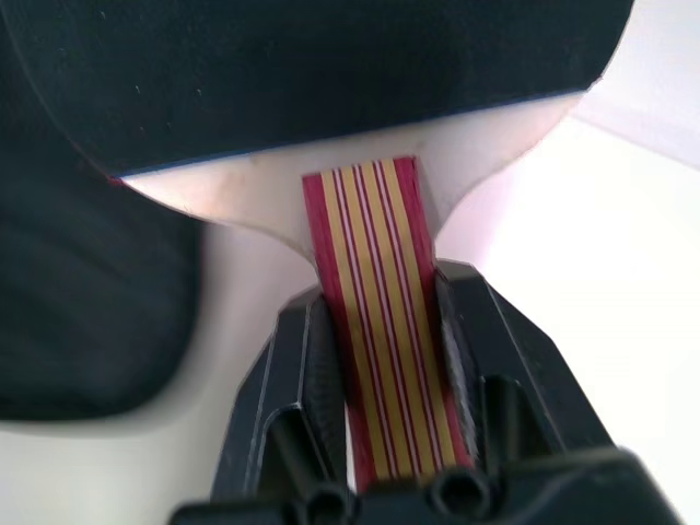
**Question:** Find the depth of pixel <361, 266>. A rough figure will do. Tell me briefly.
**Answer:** Estimated at 9 centimeters.

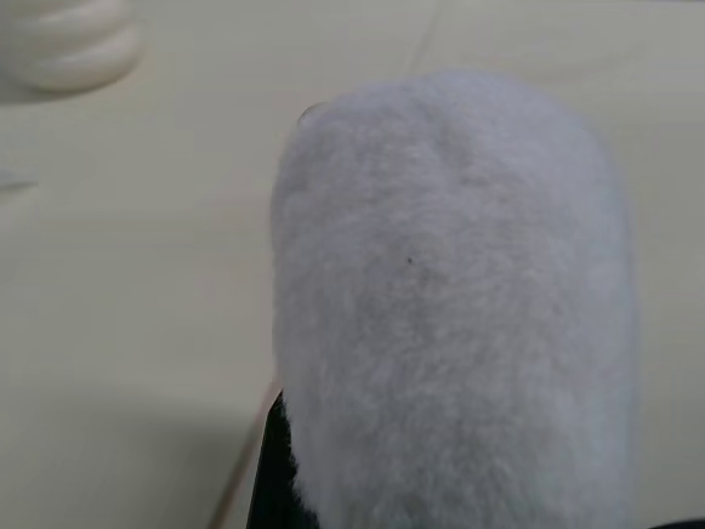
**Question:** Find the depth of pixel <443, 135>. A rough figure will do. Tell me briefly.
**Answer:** Estimated at 6 centimeters.

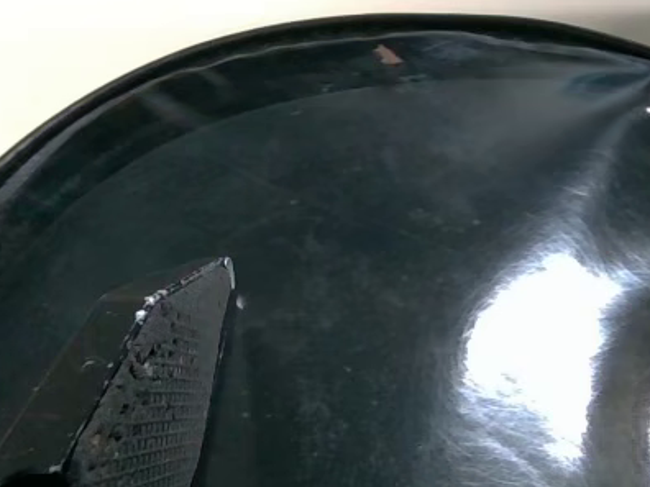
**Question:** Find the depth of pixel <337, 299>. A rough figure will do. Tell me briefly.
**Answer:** Estimated at 11 centimeters.

